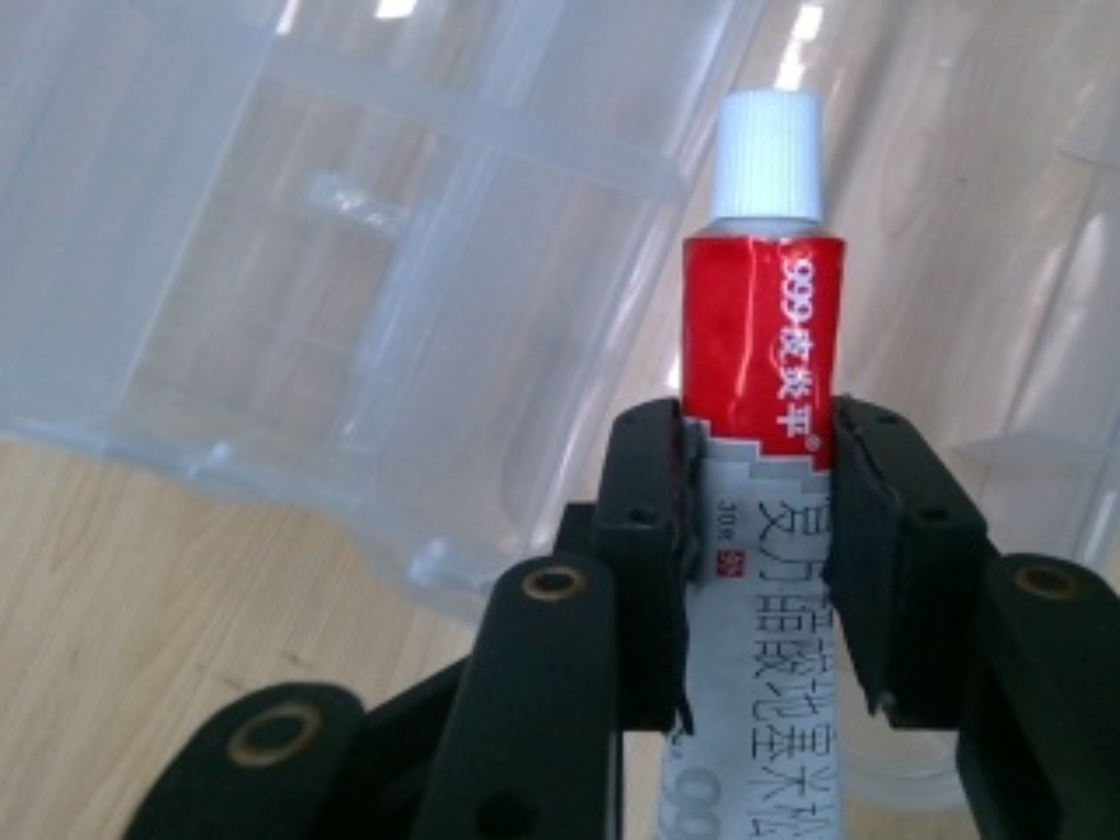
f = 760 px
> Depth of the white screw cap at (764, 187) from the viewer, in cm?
9.4
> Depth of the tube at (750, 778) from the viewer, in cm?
9.6
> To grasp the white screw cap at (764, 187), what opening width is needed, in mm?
13
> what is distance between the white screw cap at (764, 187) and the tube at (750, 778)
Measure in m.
0.074
